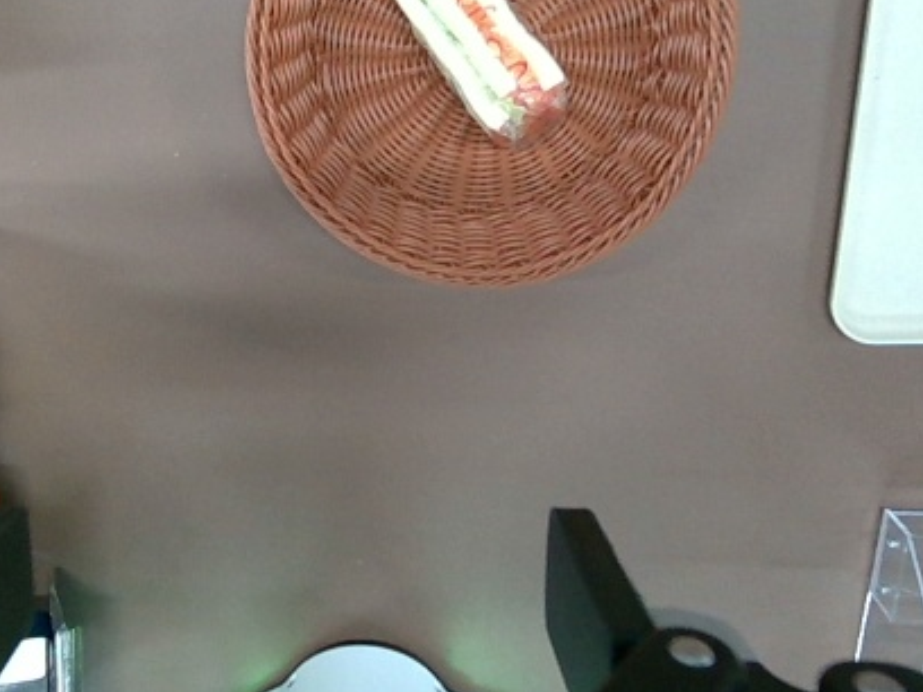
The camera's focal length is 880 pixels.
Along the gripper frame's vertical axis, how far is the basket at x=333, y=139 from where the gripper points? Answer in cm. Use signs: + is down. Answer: -4.8
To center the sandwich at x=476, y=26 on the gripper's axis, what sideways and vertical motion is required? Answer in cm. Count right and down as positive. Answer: (7.7, -11.5)
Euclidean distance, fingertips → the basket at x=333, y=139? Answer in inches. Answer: 17.3
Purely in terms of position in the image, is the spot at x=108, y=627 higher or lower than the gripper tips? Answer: lower
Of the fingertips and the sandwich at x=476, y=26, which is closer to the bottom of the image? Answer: the fingertips
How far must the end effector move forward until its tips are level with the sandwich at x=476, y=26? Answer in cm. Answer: 33.9
